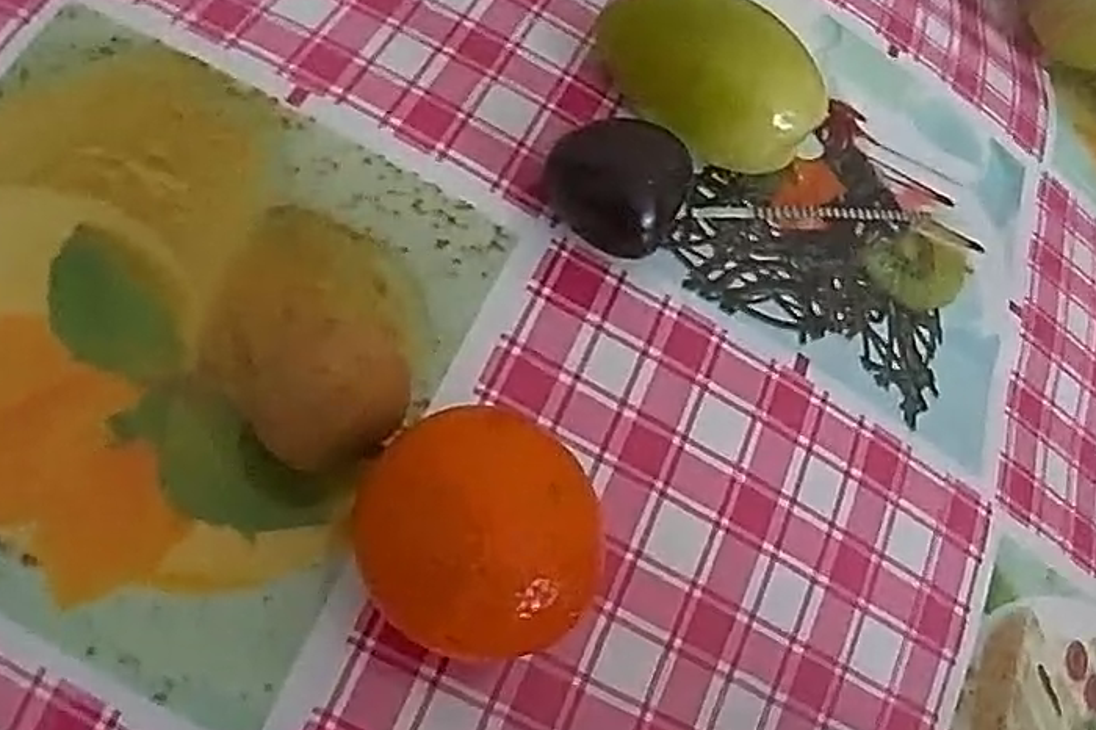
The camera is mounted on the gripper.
If the green fruit at <711, 68> is dragged toward the orange at <476, 519>, which side of the green fruit at <711, 68> trails, left or right?
Answer: Right
Sorting the orange at <476, 519> and the green fruit at <711, 68> by pixel x in descending order, which comes first, the green fruit at <711, 68> or the orange at <476, 519>?
Answer: The green fruit
